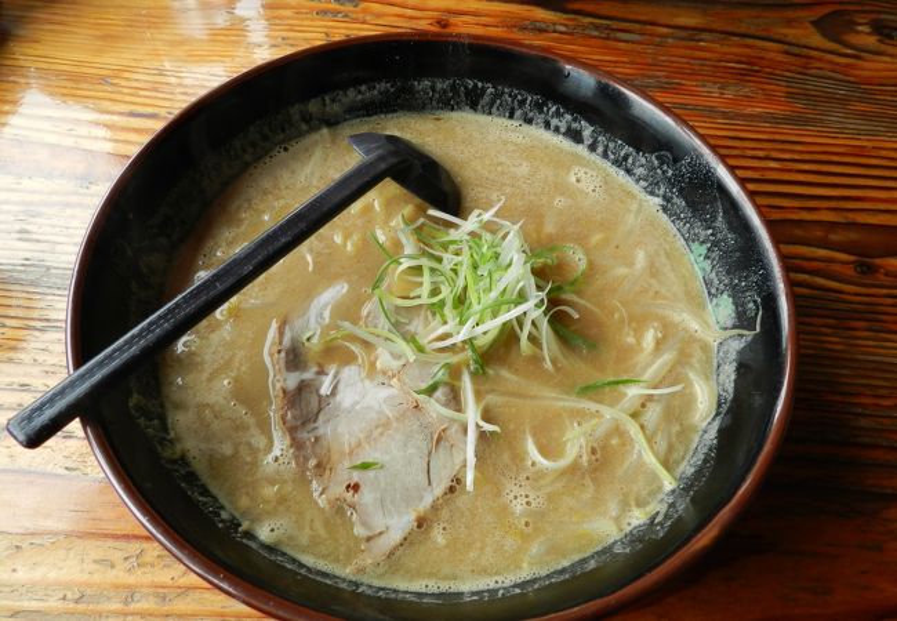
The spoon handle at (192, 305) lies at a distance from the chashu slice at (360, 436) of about 7 cm.
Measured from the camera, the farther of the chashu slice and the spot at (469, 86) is the spot at (469, 86).
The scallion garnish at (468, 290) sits 36 cm from the camera.
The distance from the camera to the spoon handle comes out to 32 cm.
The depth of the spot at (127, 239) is 35 cm.
